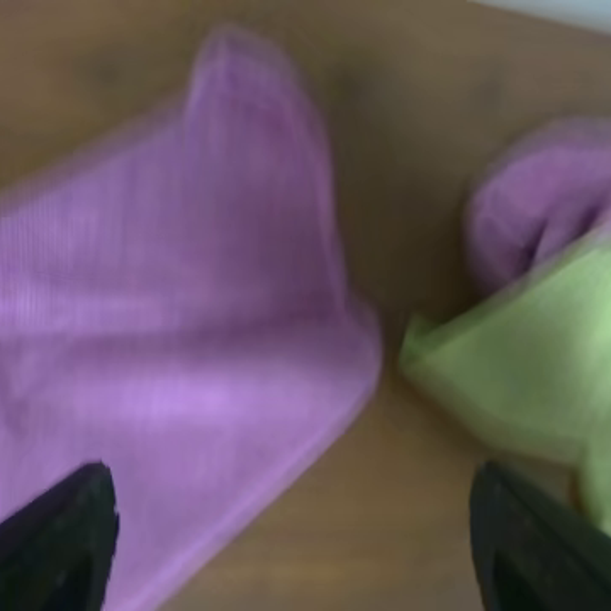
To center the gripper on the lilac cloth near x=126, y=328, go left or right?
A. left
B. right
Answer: A.
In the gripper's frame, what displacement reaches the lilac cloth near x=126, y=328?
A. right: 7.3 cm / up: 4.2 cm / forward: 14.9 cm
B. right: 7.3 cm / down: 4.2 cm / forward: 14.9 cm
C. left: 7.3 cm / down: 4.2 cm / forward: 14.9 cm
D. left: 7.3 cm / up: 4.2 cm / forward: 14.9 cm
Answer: C.
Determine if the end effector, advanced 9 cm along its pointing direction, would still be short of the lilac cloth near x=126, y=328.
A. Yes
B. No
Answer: A.
